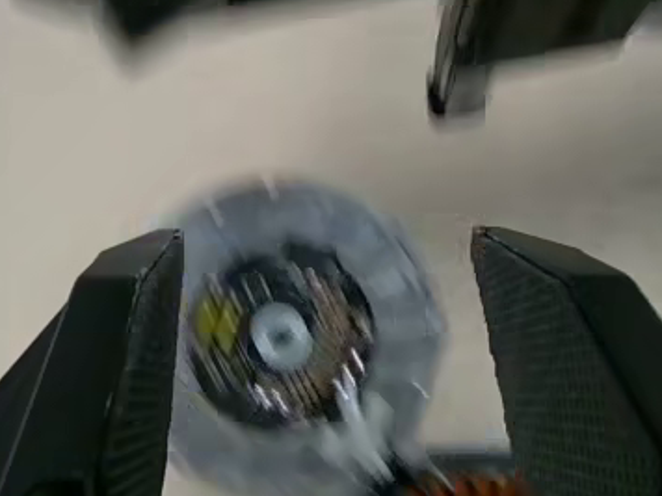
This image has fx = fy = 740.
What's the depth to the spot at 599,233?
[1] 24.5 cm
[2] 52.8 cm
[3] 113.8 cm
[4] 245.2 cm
[1] 24.5 cm
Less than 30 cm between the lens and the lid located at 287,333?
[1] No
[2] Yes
[2] Yes
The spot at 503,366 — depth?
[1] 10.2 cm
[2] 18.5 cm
[1] 10.2 cm
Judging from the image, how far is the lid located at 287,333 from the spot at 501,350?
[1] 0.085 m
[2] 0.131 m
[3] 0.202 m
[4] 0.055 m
[1] 0.085 m
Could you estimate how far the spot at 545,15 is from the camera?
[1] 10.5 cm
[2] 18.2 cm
[1] 10.5 cm
